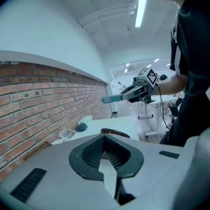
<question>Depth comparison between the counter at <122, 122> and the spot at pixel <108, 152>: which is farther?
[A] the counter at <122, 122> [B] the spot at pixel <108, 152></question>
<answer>[A]</answer>
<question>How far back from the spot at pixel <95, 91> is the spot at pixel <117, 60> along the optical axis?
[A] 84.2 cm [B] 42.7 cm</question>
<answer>[A]</answer>
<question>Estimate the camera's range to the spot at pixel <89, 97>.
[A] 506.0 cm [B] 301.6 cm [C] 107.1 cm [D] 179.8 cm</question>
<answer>[C]</answer>
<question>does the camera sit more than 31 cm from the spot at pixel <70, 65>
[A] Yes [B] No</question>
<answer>[A]</answer>
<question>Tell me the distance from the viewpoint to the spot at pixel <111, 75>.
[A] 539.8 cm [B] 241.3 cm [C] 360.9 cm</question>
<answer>[B]</answer>
